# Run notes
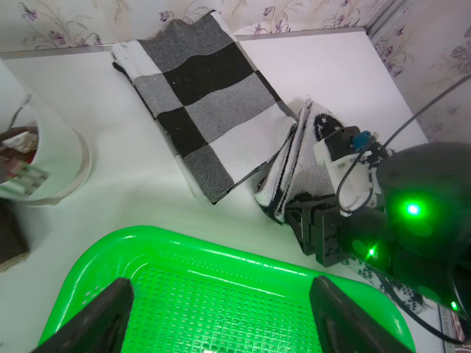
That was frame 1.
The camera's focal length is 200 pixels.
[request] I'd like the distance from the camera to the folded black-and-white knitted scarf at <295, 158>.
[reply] 0.349 metres
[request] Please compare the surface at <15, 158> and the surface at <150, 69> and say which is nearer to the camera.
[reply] the surface at <15, 158>
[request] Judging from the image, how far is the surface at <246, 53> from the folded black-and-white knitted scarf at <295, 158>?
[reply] 0.225 metres
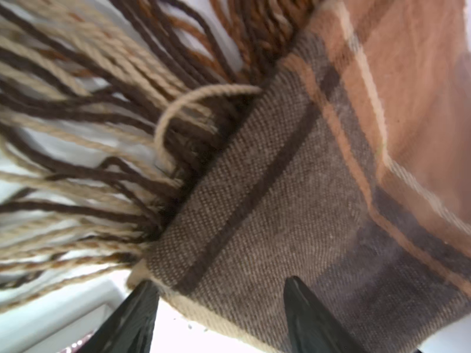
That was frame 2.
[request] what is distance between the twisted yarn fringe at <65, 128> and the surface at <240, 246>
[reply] 0.092 metres
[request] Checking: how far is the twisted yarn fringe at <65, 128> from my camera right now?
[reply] 0.079 metres
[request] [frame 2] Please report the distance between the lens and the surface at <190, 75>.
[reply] 0.093 metres
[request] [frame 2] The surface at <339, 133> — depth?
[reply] 0.107 metres
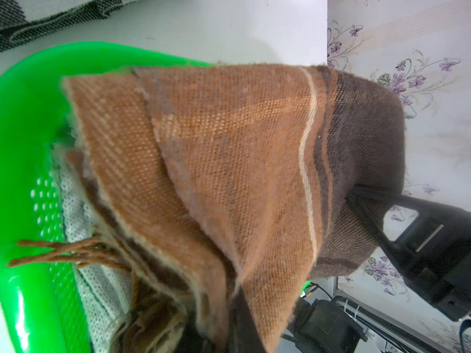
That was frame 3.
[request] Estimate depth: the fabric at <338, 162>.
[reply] 0.194 metres
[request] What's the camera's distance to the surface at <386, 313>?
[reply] 0.622 metres
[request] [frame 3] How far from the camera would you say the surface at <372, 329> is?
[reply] 0.621 metres
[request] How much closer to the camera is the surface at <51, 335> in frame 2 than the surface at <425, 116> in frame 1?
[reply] 0.453 metres
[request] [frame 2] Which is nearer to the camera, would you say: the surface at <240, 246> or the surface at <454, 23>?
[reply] the surface at <240, 246>
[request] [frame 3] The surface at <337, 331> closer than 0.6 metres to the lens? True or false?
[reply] true
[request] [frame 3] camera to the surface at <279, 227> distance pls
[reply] 0.137 metres
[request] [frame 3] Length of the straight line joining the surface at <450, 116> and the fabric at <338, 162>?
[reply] 0.404 metres
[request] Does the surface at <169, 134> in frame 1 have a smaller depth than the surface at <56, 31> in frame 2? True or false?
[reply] false
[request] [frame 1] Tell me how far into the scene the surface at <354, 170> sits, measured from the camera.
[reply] 0.232 metres
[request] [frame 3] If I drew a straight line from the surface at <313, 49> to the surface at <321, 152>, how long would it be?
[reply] 0.331 metres
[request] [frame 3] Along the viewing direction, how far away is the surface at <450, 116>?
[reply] 0.414 metres
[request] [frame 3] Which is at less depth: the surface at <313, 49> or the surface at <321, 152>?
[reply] the surface at <321, 152>
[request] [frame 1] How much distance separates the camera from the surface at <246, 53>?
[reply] 0.399 metres
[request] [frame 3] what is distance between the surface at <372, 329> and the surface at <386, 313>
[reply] 0.063 metres
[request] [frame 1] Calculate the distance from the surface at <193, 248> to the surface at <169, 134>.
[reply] 0.183 metres
